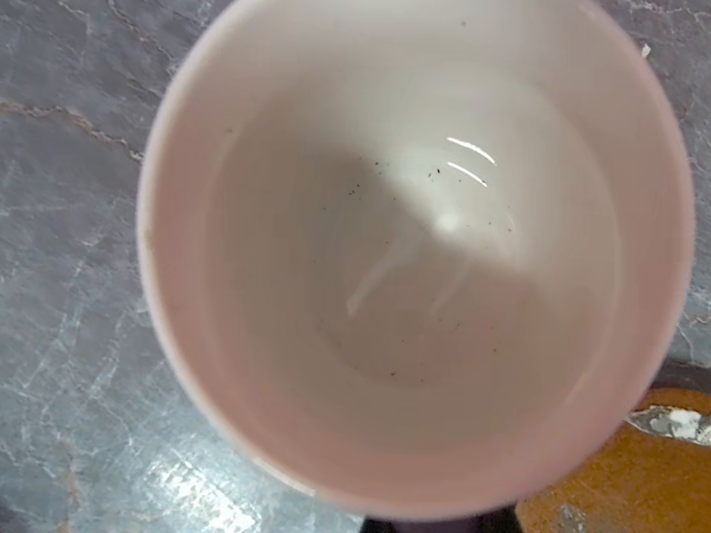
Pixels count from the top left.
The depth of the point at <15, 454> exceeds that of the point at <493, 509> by 11.0 cm.
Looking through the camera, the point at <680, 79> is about 16.9 cm away.
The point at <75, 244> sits 18.2 cm from the camera.
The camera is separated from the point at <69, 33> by 18.5 cm.
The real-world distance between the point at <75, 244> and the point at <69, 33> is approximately 6.7 cm.
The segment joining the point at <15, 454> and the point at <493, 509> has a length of 16.6 cm.
